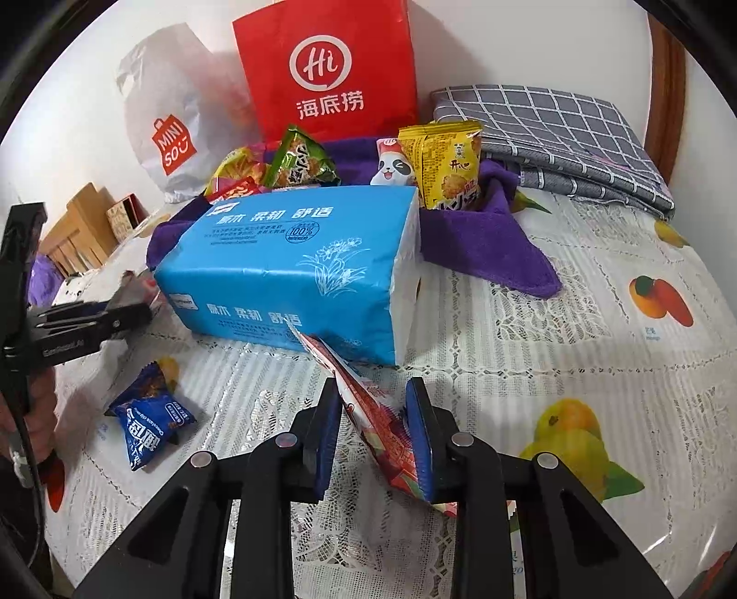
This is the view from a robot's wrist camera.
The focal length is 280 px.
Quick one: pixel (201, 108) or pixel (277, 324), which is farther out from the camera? Pixel (201, 108)
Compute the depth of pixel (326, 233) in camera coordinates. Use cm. 12.2 cm
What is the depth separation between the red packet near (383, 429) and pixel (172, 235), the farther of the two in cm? 12.4 cm
